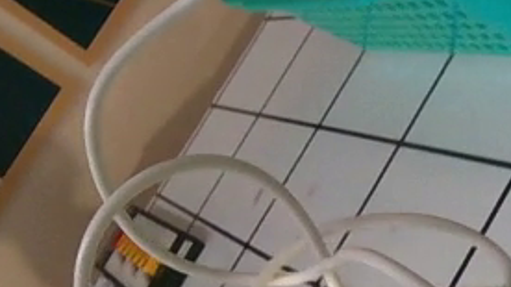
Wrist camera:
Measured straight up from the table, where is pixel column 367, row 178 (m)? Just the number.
0.000

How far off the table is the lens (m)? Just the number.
0.250

